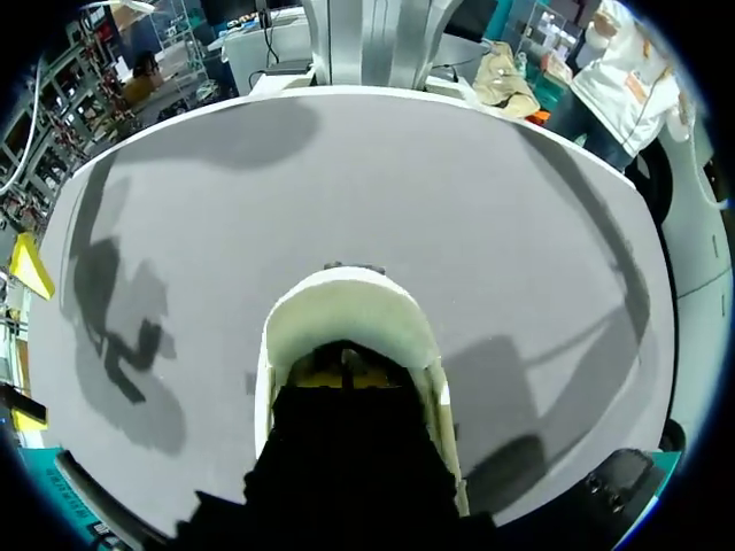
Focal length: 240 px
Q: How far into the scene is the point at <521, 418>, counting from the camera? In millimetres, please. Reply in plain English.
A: The point at <521, 418> lies at roughly 147 mm from the camera.
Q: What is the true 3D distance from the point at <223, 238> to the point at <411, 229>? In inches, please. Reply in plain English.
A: Measured in 3D, the distance from the point at <223, 238> to the point at <411, 229> is 6.4 in.
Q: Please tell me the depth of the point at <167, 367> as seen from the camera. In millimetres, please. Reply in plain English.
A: The point at <167, 367> sits 149 mm from the camera.
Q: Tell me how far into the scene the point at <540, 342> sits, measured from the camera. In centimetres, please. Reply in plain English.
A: In camera coordinates, the point at <540, 342> has a depth of 16.8 cm.
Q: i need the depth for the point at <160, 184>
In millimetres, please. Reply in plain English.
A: The camera sees the point at <160, 184> at a depth of 209 mm.
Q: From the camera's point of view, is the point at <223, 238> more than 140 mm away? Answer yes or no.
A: Yes.
